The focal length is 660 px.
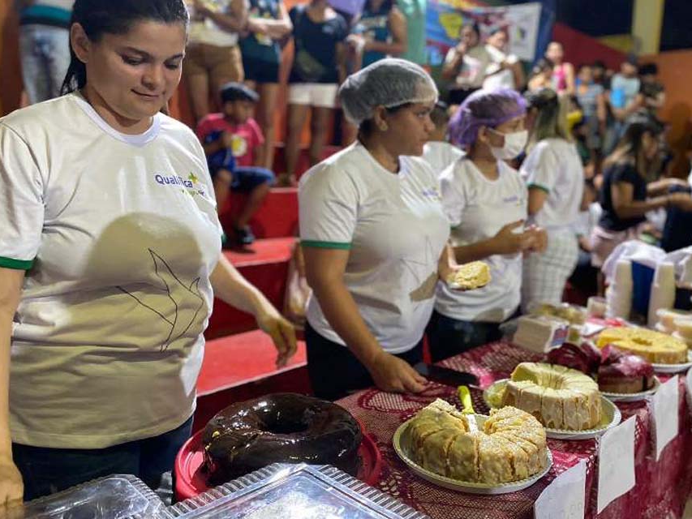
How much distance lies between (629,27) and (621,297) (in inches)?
426

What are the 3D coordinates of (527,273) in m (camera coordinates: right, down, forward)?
(1.07, 0.08, 3.85)

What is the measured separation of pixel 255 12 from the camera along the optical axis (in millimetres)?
5072

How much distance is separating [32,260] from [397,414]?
85 centimetres

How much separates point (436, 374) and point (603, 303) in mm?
1214

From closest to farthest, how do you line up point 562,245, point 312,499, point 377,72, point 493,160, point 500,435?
1. point 312,499
2. point 500,435
3. point 377,72
4. point 493,160
5. point 562,245

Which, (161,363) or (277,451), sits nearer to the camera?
(277,451)

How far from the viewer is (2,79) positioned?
4108mm

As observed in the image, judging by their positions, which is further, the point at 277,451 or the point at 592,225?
the point at 592,225

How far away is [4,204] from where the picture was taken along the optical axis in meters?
1.11

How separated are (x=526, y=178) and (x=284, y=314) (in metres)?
1.66

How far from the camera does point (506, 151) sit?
9.32 feet

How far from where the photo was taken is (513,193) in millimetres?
2729

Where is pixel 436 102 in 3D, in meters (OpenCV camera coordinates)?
(0.28, -0.50, 2.07)

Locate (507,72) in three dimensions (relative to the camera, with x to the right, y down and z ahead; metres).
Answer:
(1.70, -1.96, 6.87)

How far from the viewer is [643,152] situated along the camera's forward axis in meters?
4.18

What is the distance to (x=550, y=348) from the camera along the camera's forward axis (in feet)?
6.92

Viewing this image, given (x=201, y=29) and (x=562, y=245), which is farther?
(x=201, y=29)

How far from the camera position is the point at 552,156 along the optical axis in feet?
11.9

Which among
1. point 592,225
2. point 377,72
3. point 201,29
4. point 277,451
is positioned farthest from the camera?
point 592,225

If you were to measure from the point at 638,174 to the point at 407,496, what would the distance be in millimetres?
3557

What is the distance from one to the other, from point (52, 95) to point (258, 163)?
6.18 feet

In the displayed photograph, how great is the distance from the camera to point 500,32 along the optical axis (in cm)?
785
